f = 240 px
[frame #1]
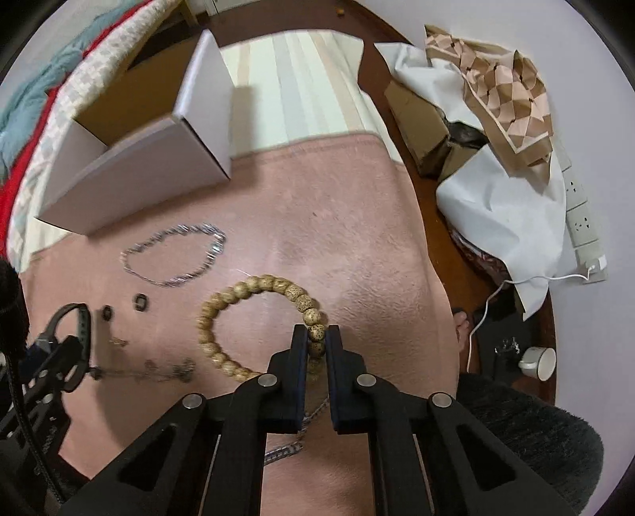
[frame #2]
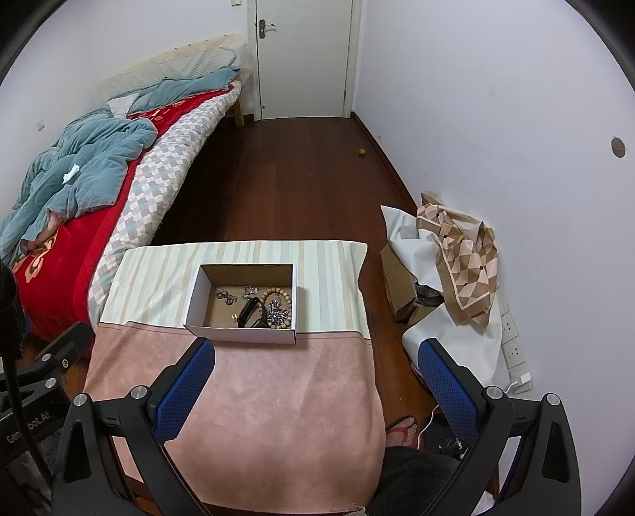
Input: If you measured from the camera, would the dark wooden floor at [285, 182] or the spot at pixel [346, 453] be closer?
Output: The spot at pixel [346, 453].
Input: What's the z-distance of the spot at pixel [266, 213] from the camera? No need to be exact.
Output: Approximately 1233 millimeters.
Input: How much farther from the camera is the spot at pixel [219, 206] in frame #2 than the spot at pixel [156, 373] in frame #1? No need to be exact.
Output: 1120 millimeters.
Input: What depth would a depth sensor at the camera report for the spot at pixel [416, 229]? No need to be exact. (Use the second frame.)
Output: Approximately 900 millimeters.
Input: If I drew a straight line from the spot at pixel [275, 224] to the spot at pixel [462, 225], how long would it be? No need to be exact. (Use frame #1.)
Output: Approximately 484 millimeters.
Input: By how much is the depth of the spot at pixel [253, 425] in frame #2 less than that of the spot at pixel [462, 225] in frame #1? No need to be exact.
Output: 150 millimeters.
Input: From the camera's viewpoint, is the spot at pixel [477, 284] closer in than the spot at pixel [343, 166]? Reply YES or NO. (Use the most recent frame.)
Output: YES.
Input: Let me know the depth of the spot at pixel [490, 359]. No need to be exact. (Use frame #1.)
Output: Approximately 490 millimeters.
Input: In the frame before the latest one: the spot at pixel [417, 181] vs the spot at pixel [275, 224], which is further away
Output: The spot at pixel [417, 181].
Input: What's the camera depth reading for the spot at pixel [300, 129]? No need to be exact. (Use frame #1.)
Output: Approximately 160 millimeters.
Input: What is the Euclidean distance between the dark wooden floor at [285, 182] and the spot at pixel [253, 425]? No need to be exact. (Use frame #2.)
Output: Approximately 1319 millimeters.
